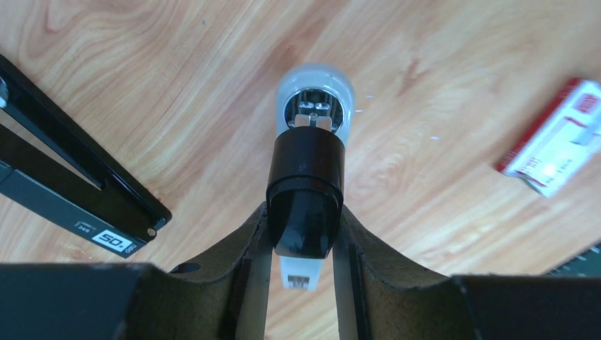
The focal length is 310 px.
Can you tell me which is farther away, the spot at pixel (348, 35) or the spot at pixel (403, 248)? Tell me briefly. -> The spot at pixel (403, 248) lies farther out.
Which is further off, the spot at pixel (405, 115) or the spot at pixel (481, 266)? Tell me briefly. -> My answer is the spot at pixel (481, 266).
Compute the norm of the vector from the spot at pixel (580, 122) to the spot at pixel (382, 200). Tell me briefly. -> 12.7 centimeters
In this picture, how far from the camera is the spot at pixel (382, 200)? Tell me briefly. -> Somewhere near 22.1 centimeters.
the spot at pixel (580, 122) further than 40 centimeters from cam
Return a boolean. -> False
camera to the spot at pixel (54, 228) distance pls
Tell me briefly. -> Approximately 23.5 centimeters.
